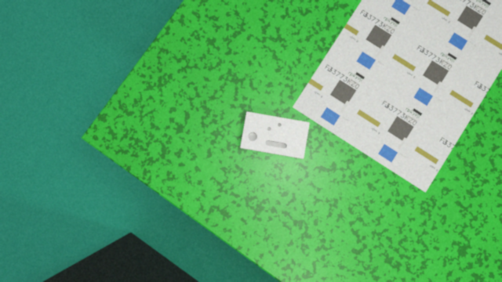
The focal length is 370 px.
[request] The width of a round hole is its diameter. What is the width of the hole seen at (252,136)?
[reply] 1.2 centimetres
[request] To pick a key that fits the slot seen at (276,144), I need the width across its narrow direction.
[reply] 0.7 centimetres
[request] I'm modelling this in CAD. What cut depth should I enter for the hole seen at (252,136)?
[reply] 1.3 centimetres
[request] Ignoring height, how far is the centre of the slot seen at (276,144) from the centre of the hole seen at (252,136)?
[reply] 3.2 centimetres
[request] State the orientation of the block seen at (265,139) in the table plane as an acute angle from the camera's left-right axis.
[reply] 10°
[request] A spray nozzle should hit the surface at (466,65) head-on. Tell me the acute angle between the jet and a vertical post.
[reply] 0°
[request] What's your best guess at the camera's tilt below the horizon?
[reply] 86°
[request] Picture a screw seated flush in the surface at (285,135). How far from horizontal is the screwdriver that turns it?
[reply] 90°
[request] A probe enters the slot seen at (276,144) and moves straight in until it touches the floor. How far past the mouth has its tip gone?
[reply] 1.2 centimetres
